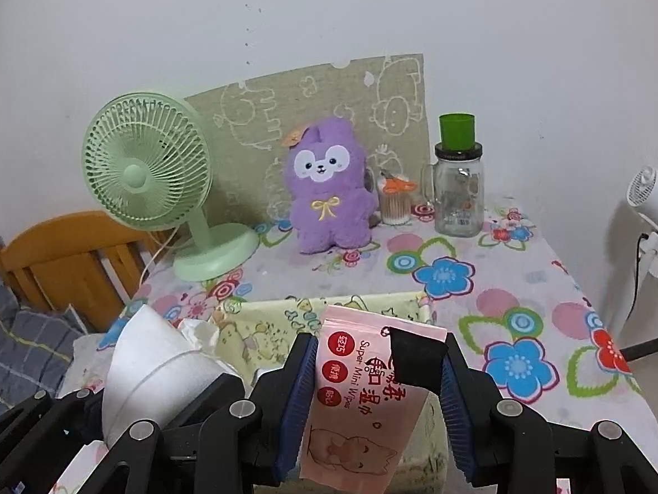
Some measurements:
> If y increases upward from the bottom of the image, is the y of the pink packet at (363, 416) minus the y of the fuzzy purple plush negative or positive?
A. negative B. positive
A
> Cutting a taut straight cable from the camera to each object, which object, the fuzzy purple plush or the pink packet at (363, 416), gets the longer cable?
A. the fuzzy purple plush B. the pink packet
A
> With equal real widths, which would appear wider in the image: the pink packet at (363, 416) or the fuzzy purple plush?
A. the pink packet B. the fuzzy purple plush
A
